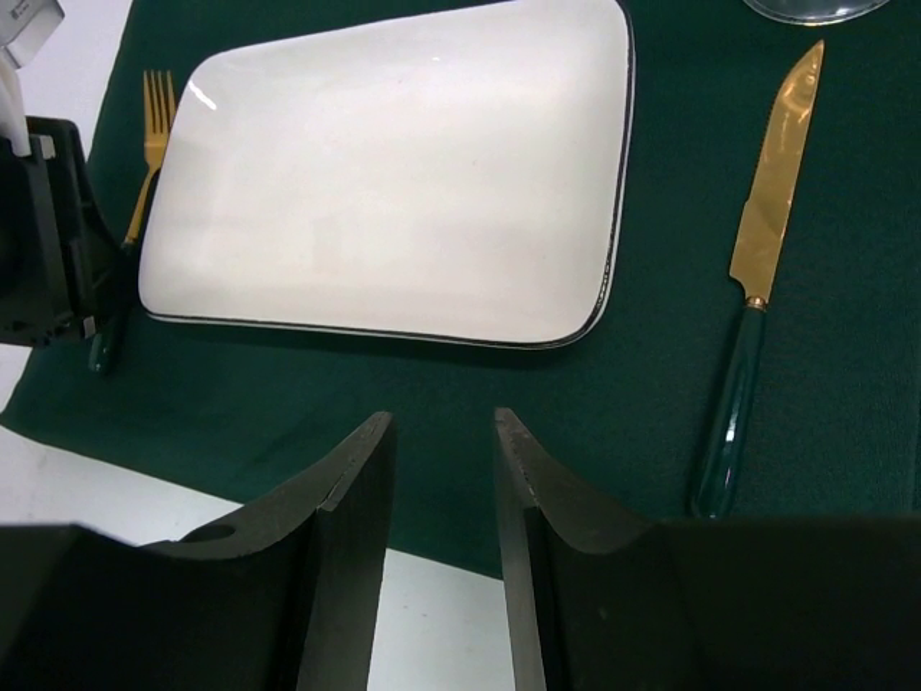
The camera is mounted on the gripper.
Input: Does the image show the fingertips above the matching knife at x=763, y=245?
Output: No.
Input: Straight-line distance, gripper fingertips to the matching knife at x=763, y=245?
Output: 152mm.
